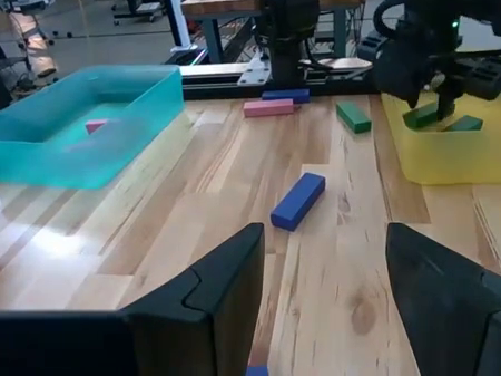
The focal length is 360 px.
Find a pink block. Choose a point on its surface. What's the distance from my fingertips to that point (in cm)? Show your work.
Where the fingertips would meet: at (329, 241), depth ≈ 11.0 cm
Pink block: at (273, 107), depth ≈ 54.6 cm
Ahead = object depth − fingertip depth = 54.6 − 11.0 = 43.6 cm
Right of the fingertips ≈ -4.5 cm
Down from the fingertips ≈ -12.5 cm
Straight-line distance = √(ahead² + right² + down²) = √(43.6² + (-4.5)² + (-12.5)²) = 45.6 cm
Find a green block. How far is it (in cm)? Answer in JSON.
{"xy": [354, 118], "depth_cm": 49.3}
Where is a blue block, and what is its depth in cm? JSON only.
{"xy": [290, 212], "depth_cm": 34.5}
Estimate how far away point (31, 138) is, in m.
0.52
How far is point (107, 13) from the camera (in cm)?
509.0
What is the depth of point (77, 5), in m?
5.20
